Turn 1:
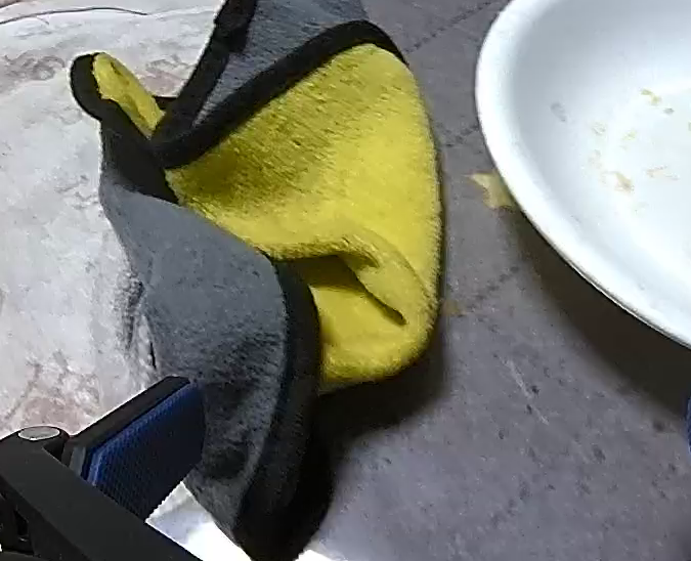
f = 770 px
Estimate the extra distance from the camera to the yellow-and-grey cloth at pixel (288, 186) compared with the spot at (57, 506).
16.0 cm

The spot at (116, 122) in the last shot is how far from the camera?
23.0 cm

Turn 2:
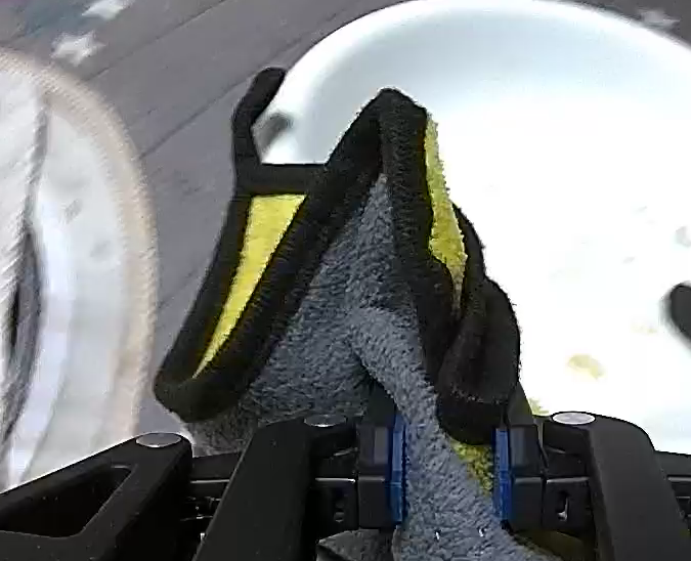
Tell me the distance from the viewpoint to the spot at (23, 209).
26.7 cm

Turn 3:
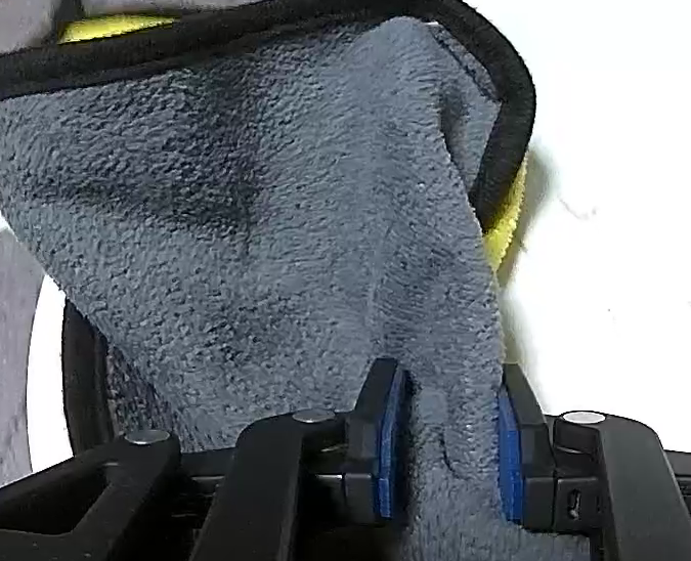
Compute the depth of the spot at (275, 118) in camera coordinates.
14.9 cm

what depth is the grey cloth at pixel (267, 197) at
14.9 cm

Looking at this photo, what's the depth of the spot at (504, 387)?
13.1 cm

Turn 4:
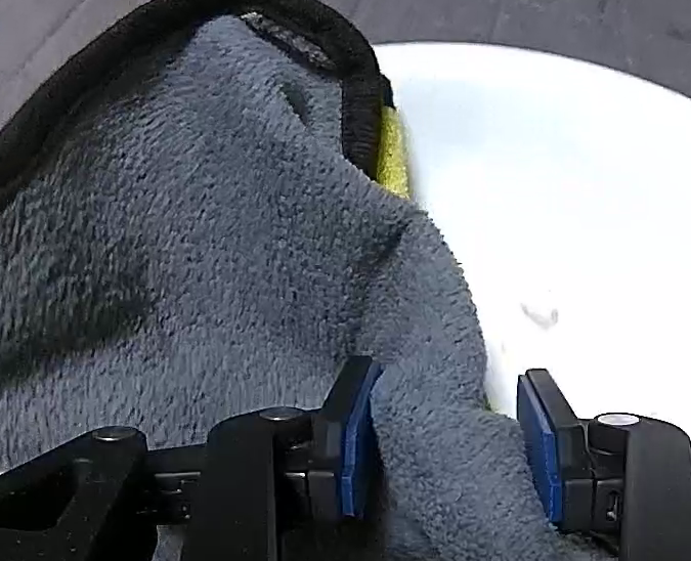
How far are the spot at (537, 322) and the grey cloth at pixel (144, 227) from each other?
10.1 cm

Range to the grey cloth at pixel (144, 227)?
14.3 cm

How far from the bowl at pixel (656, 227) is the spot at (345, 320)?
10.3 cm

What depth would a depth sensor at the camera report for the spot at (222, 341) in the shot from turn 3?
14.6 cm

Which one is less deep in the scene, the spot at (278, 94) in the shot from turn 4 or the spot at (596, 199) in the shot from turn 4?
The spot at (278, 94) in the shot from turn 4

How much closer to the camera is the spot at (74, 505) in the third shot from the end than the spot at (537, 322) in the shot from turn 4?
10.5 cm

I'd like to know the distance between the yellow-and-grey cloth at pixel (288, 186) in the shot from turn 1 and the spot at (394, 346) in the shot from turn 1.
7.0 cm

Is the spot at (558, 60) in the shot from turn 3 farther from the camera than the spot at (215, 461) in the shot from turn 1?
Yes

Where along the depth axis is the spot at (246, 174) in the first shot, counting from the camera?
23.4 cm

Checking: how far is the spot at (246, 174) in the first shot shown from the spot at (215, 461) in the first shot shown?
9.3 cm

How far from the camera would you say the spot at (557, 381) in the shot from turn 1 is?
21.9 cm

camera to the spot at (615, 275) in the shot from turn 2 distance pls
26.6 cm

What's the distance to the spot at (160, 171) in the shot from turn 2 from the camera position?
28.6 cm

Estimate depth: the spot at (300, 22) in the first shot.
25.9 cm

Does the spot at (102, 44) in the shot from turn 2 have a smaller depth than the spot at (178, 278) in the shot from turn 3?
No

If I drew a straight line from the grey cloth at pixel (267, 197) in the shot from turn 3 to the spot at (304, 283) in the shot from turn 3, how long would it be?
1.8 cm

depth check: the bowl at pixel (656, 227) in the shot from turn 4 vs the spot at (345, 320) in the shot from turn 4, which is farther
The bowl at pixel (656, 227) in the shot from turn 4

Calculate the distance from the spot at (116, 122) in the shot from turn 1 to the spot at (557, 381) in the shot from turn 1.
15.7 cm

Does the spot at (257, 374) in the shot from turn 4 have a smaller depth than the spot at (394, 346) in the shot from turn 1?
Yes

